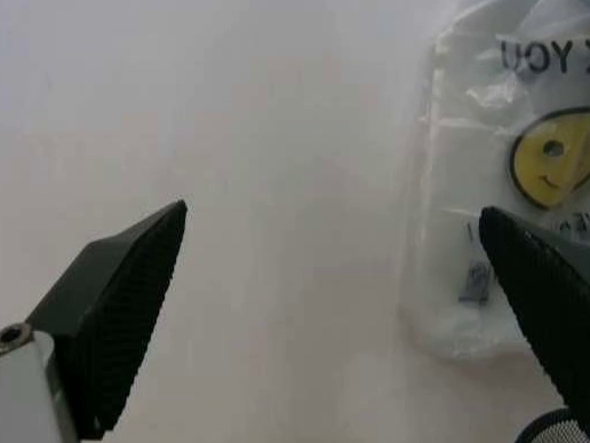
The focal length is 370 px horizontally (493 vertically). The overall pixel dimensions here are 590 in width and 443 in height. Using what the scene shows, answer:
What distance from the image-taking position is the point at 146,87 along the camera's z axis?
0.451m

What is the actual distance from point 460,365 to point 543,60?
0.309 metres

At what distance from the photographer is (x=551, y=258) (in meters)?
0.092

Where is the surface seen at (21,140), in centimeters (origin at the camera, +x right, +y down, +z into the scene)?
(-35.0, -7.8, 47.7)

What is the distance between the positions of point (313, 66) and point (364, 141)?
0.090m

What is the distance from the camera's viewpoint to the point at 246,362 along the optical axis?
537mm

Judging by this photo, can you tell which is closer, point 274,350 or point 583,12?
point 583,12

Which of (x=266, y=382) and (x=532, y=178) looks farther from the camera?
(x=266, y=382)

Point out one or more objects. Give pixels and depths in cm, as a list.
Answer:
- garbage bag [526, 182]: 42.0 cm

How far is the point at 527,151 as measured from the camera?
1.353 ft

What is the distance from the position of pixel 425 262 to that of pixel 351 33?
220 millimetres

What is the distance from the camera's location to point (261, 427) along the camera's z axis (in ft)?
1.852

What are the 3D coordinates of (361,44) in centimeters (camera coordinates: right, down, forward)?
(7.7, -15.2, 42.5)

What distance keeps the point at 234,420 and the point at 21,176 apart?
387 millimetres

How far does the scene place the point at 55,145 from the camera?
0.477 meters

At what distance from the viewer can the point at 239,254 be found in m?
0.497

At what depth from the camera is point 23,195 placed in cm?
49.6
